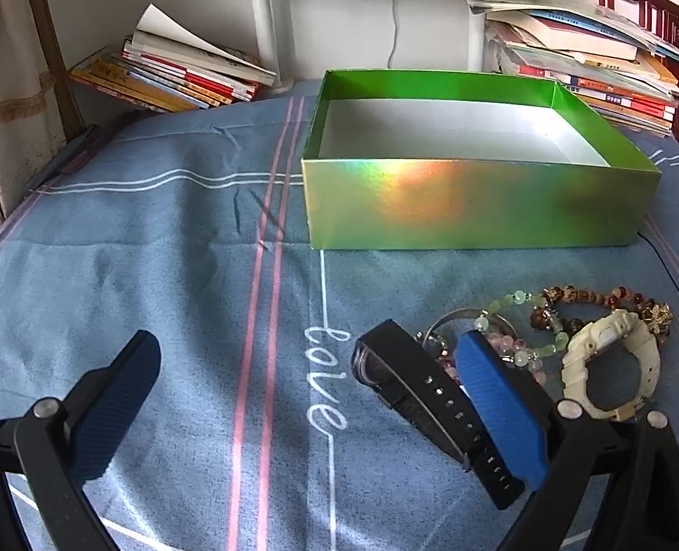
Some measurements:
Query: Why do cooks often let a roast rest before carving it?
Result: Resting helps the meat keep more of its juices when it is cut.
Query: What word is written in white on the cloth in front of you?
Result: The word "love" is written on it in white cursive letters.
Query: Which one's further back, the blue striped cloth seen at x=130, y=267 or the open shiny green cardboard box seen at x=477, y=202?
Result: the blue striped cloth
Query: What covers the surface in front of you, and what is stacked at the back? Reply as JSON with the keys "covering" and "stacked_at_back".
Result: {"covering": "blue cloth with pink and white lines", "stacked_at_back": "books and papers"}
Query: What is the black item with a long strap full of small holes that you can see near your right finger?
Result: It looks like a black wristwatch or wristband with a buckle-style strap.
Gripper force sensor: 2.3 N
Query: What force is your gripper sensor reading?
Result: 2.3 N
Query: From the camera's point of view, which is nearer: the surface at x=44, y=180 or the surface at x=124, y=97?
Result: the surface at x=44, y=180
